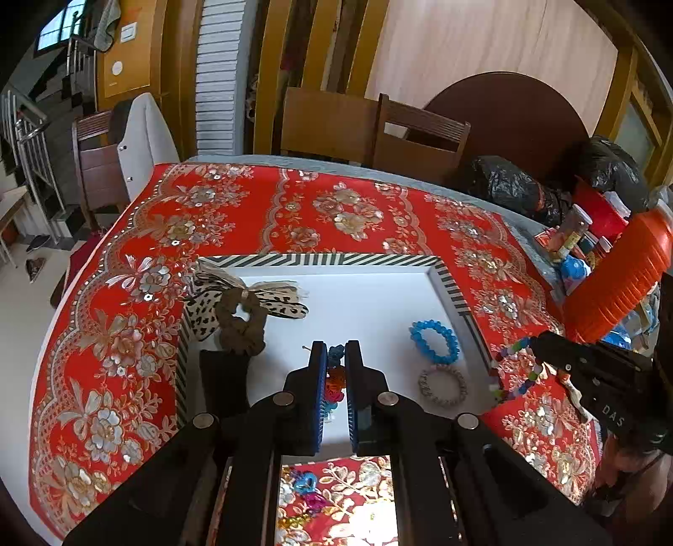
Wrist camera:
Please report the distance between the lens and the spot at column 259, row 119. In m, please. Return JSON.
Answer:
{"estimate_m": 0.874}
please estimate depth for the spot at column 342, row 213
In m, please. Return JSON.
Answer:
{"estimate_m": 0.449}
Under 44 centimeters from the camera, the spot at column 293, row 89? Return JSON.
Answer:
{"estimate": false}
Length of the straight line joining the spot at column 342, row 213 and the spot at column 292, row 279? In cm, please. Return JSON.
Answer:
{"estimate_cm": 18.6}
